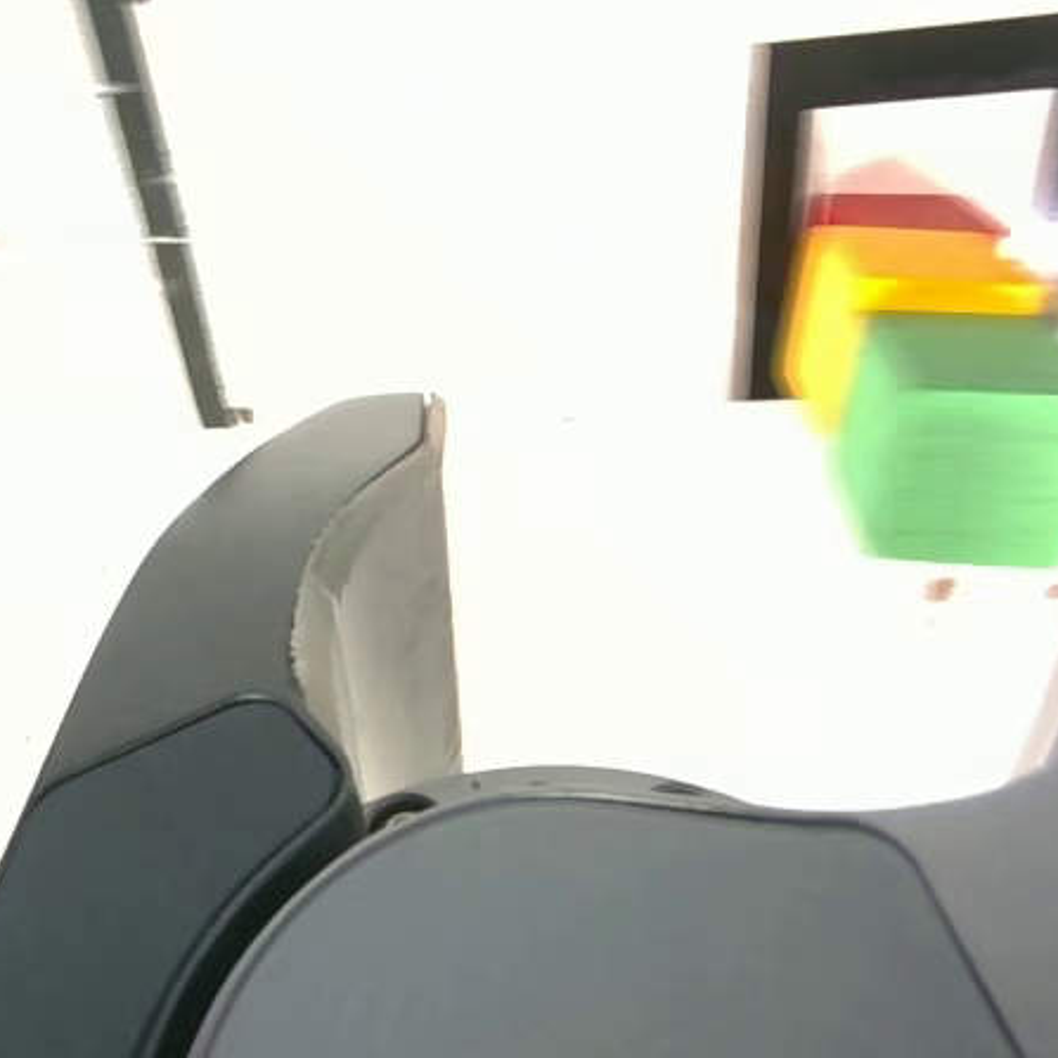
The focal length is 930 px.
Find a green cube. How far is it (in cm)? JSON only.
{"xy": [981, 420], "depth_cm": 16.4}
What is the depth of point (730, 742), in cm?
37.9
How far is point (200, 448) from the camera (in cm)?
34.0
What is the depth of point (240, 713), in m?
0.073
